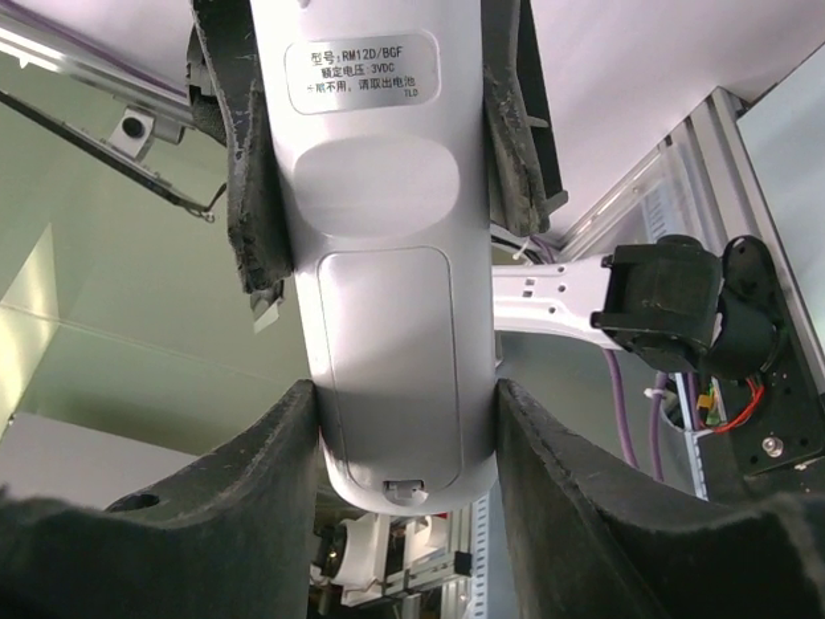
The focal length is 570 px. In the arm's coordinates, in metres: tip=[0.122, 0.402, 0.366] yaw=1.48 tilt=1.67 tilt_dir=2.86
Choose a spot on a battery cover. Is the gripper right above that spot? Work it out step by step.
Battery cover: pixel (388, 359)
Going straight down, the gripper lands: right of the picture
Offset right in the picture ≈ 0.017 m (measured parallel to the ground, though from here the point appears left of the landing spot)
Offset up in the picture ≈ -0.013 m
Picture right, in the arm's axes = (cos(yaw), sin(yaw)) = (cos(1.48), sin(1.48)) = (0.091, 0.996)
Picture up, in the arm's axes = (-sin(yaw), cos(yaw)) = (-0.996, 0.091)
Move = offset right × picture right + offset up × picture up = 0.017 × (0.091, 0.996) + (-0.013) × (-0.996, 0.091) = (0.014, 0.016) m
Goal = tip + move = (0.122, 0.402) + (0.014, 0.016) = (0.136, 0.418) m
Distance to move = √(0.014² + 0.016²) = 0.021 m
Lined up (within 0.02 m)? 0.021 ≥ 0.02, so no
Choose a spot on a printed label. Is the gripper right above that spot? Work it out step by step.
Printed label: pixel (362, 73)
Going straight down, the gripper lands: right of the picture
Offset right in the picture ≈ 0.064 m (measured parallel to the ground, though from here the point appears left of the landing spot)
Offset up in the picture ≈ 0.005 m
Picture right, in the arm's axes = (cos(yaw), sin(yaw)) = (cos(1.48), sin(1.48)) = (0.091, 0.996)
Picture up, in the arm's axes = (-sin(yaw), cos(yaw)) = (-0.996, 0.091)
Move = offset right × picture right + offset up × picture up = 0.064 × (0.091, 0.996) + 0.005 × (-0.996, 0.091) = (0.001, 0.064) m
Goal = tip + move = (0.122, 0.402) + (0.001, 0.064) = (0.123, 0.466) m
Distance to move = √(0.001² + 0.064²) = 0.064 m
Lined up (within 0.02 m)? 0.064 ≥ 0.02, so no
